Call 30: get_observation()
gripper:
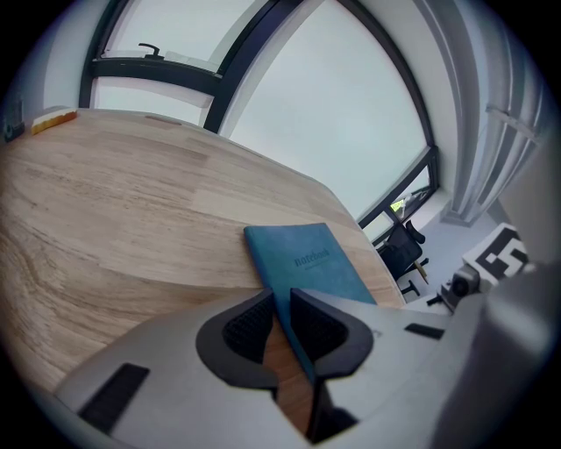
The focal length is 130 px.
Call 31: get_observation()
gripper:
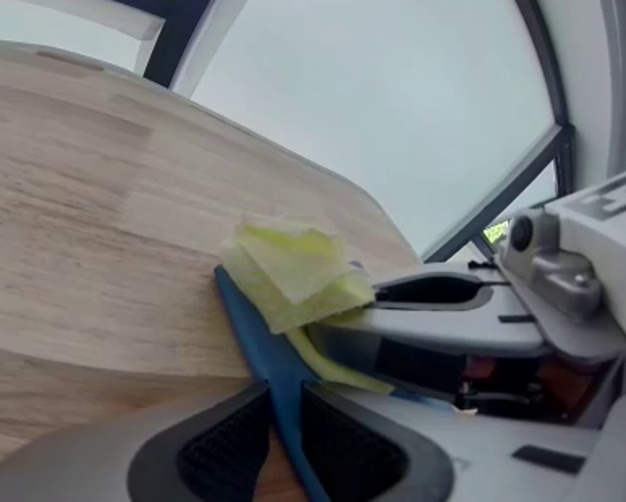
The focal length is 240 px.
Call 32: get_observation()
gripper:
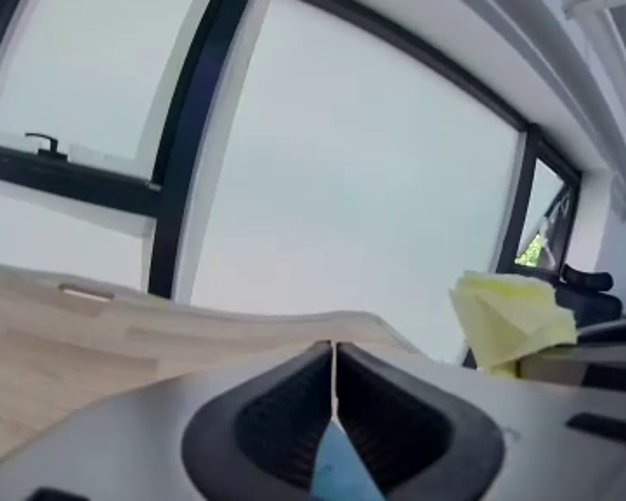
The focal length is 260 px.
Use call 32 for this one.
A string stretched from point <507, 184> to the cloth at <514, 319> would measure 159.7 cm.
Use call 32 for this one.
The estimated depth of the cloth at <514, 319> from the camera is 12.7 cm.
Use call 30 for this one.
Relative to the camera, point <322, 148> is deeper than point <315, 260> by 63.6 cm.
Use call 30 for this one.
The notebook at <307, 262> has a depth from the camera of 14.9 cm.
